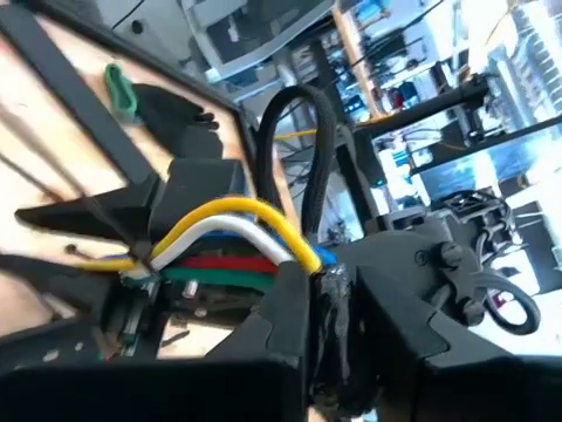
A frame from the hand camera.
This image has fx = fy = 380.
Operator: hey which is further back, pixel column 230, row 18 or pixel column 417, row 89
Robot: pixel column 417, row 89
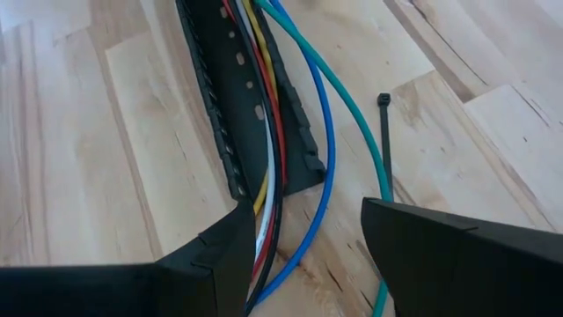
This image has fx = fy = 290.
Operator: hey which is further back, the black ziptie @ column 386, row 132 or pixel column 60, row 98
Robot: pixel column 60, row 98
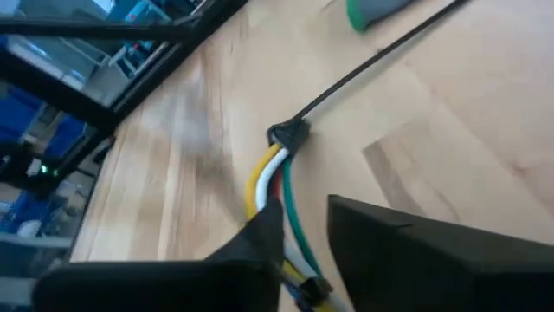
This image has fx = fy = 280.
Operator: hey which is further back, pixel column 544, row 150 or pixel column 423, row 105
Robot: pixel column 423, row 105
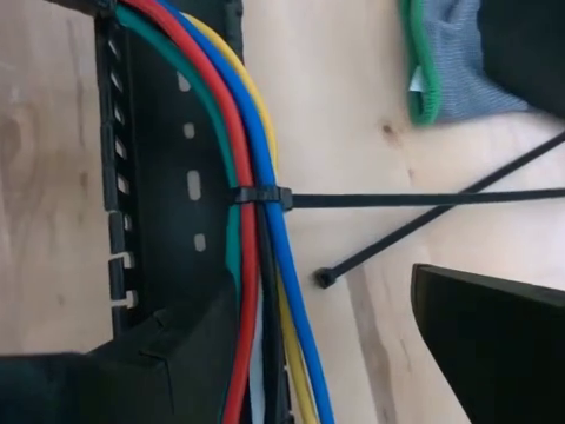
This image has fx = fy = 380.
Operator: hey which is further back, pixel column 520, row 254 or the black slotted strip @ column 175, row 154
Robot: pixel column 520, row 254
